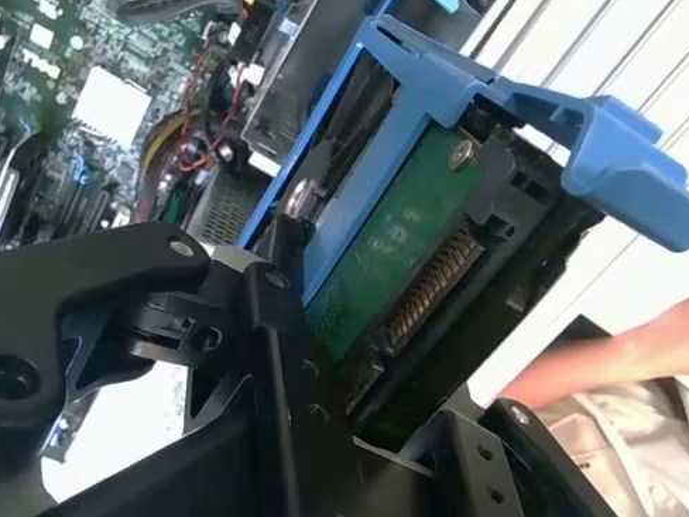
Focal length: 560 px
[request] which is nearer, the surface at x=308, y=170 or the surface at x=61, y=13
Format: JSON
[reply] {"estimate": "surface at x=308, y=170"}
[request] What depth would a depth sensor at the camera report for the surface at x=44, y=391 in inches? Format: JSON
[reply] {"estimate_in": 2.5}
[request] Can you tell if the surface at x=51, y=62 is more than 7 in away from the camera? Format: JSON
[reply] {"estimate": true}
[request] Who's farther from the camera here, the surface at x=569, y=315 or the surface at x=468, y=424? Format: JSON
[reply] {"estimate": "surface at x=569, y=315"}
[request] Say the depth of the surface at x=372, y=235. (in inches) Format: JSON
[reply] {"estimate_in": 4.7}
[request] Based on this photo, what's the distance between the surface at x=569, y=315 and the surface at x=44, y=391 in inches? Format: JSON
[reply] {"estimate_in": 21.3}
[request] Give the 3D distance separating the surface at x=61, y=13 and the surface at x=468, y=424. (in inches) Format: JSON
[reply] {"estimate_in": 15.8}
